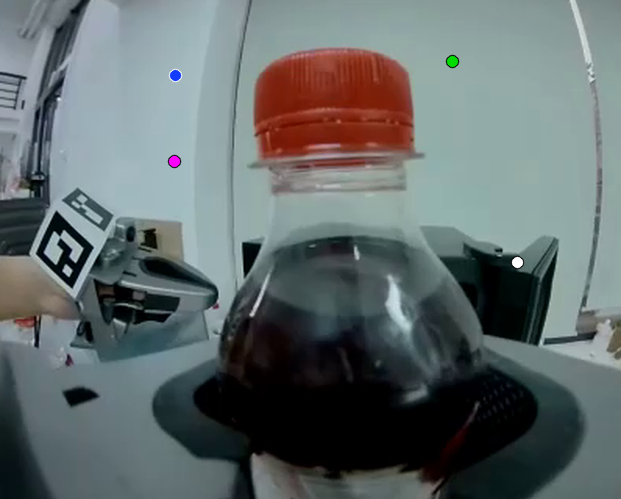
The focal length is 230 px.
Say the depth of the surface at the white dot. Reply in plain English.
Roughly 196 mm from the viewpoint.
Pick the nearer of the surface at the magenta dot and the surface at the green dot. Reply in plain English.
The surface at the green dot.
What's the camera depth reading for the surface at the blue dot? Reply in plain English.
Roughly 879 mm from the viewpoint.
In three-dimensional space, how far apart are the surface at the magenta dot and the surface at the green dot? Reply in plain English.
Just about 1243 mm.
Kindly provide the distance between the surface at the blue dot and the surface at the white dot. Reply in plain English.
Just about 1362 mm.
